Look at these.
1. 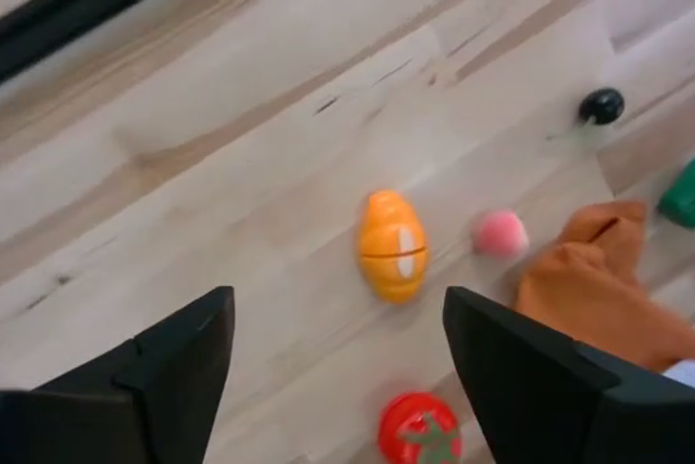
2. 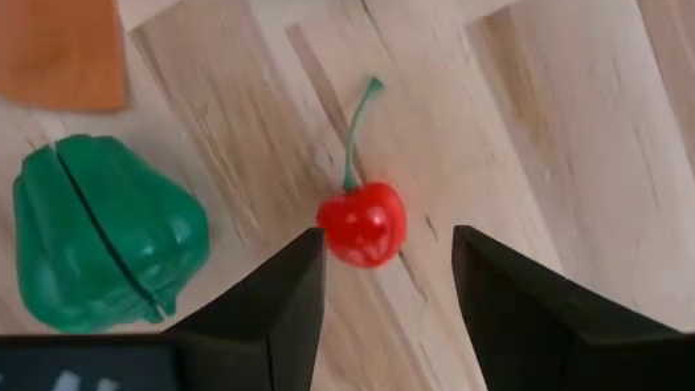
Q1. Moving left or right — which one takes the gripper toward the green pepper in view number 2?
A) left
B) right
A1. A

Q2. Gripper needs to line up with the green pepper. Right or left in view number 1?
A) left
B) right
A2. B

